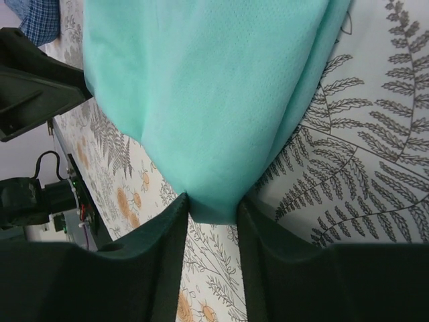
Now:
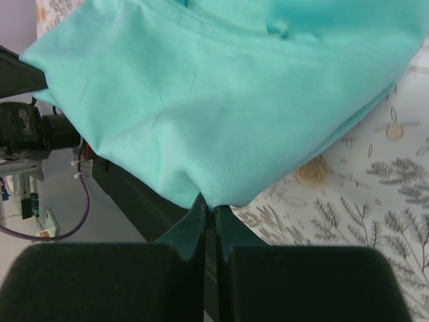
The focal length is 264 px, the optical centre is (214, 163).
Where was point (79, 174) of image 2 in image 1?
[82, 223]
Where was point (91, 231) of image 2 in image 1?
hidden
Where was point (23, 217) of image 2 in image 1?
[56, 230]
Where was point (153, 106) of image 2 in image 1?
hidden
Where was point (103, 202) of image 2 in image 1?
hidden
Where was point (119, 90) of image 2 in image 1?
hidden
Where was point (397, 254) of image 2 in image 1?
out of view
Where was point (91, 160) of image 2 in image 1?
[88, 219]
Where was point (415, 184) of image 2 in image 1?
out of view
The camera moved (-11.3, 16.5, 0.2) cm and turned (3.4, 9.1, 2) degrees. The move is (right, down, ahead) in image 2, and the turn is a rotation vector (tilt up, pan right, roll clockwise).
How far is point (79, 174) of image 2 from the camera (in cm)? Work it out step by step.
In image 1: (82, 223)
Lens distortion: small
Without the rotation = (82, 223) rotated by (-3.4, -9.1, -2) degrees = (24, 253)
Parallax in y = 253 − 174 = 79 px
Pixels from centre = 253 − 163 = 90 px
Depth = (focal length × move down − pixels from centre × move ahead) / parallax = (264 × 16.5 − 90 × 0.2) / 79 = (4356 − 18) / 79 = 4338 / 79 = 54.9 cm
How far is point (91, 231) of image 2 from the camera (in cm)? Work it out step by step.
In image 1: hidden, so can't triangulate
Estimated depth ≈ 56.4 cm
